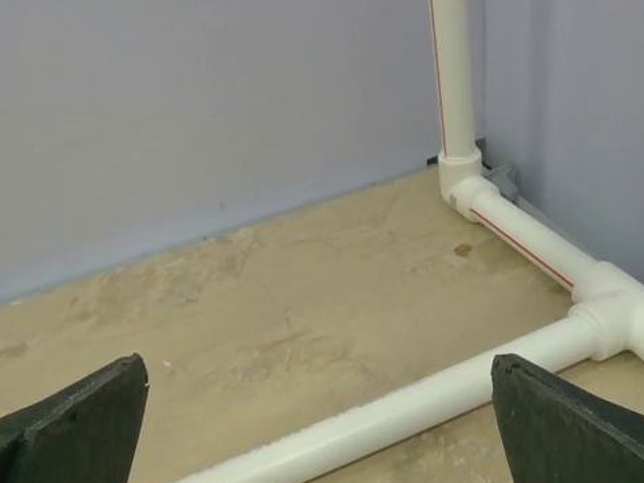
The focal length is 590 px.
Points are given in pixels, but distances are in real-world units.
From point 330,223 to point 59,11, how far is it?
264 millimetres

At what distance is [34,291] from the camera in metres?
0.53

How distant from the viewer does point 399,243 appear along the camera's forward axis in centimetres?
47.3

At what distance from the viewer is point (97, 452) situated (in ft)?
0.37

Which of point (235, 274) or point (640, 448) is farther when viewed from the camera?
point (235, 274)

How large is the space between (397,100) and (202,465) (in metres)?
0.37

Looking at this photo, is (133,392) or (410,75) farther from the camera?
(410,75)

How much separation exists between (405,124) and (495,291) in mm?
226

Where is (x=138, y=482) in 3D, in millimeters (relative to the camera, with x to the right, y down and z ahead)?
(-103, 135, 326)

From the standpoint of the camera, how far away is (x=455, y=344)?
0.37 m

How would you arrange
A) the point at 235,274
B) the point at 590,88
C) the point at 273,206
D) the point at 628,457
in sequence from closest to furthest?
1. the point at 628,457
2. the point at 590,88
3. the point at 235,274
4. the point at 273,206

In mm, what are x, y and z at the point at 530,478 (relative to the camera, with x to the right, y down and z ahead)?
(43, 49, 119)

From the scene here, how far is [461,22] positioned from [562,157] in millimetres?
150

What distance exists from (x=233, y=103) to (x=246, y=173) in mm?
67

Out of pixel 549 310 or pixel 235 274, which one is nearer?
pixel 549 310

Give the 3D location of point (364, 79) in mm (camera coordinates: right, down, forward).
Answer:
(39, -145, 541)

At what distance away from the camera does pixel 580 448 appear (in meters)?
0.10

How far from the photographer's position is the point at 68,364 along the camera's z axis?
42.1cm

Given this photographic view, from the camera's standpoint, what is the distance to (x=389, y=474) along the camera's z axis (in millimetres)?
304

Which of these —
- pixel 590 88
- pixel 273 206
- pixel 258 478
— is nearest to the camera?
pixel 258 478

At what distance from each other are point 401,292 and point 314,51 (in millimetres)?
228

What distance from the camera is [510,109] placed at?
0.54m

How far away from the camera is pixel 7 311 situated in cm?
49.0
